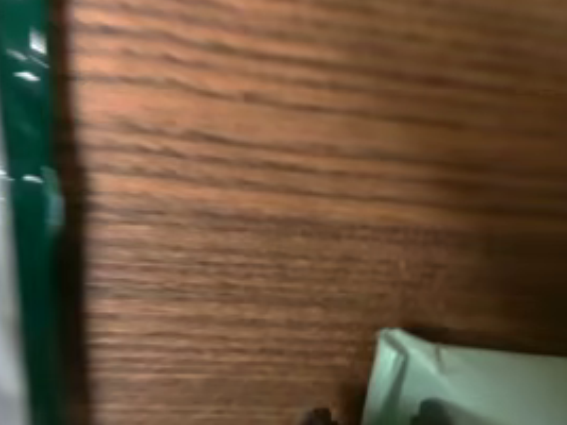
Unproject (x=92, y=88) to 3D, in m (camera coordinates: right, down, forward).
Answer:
(-0.025, -0.016, 0.095)

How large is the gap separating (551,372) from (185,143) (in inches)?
2.54

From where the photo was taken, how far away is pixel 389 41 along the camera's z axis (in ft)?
0.313

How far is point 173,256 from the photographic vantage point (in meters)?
0.101

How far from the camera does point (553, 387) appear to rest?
0.330 feet

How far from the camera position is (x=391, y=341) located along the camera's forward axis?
10.5cm

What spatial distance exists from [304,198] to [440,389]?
0.114ft

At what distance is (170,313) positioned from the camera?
103mm

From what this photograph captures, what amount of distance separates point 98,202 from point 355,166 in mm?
36

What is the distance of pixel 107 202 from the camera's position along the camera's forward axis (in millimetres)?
98

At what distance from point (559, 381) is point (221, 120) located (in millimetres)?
64

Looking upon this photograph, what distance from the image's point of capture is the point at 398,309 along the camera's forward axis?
0.344 feet

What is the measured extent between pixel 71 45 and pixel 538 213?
0.231 feet

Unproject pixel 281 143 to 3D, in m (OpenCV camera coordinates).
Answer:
(0.000, -0.010, 0.098)

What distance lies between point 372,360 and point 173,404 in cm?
3.0

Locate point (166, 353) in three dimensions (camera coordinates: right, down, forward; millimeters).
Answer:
(-16, 21, 104)

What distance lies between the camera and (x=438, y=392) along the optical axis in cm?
10.1

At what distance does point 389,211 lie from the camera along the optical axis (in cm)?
10.1
